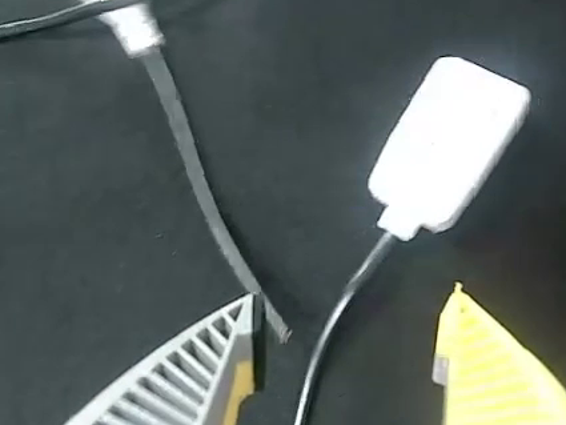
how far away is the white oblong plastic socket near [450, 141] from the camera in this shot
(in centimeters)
~18.4cm
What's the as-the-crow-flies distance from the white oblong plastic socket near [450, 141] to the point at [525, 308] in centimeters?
~5.8cm
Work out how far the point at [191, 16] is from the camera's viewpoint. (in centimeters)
~24.3cm
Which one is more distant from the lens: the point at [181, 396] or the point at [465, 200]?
the point at [465, 200]
